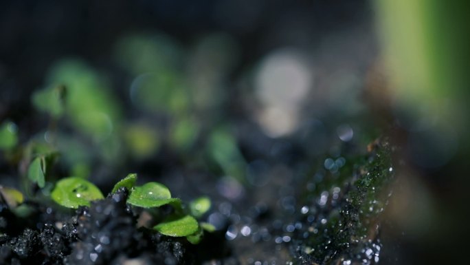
distance camera to the sprout near (75, 192):
11cm
camera range to the small leaf cluster near (141, 199):
10cm
the green leaf near (151, 195) depth value:
11cm
distance from camera to the point at (412, 119):
13cm
